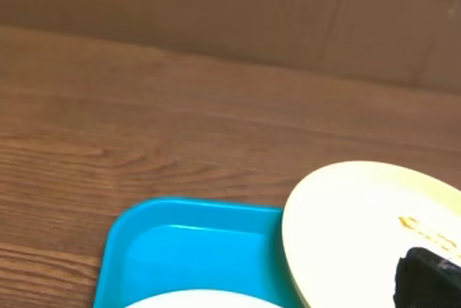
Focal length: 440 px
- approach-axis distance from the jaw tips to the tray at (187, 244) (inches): 6.7
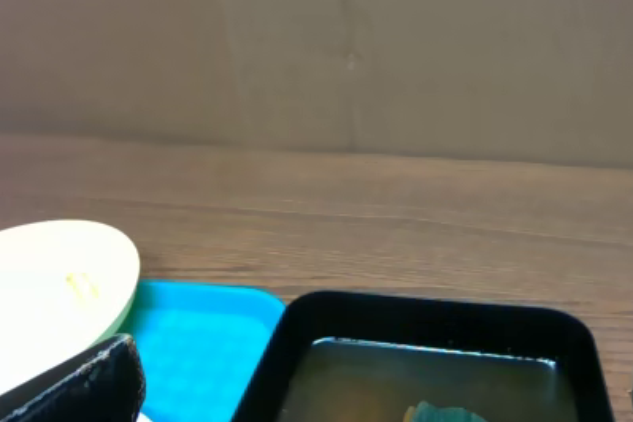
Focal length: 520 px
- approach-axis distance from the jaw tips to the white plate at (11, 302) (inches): 9.1
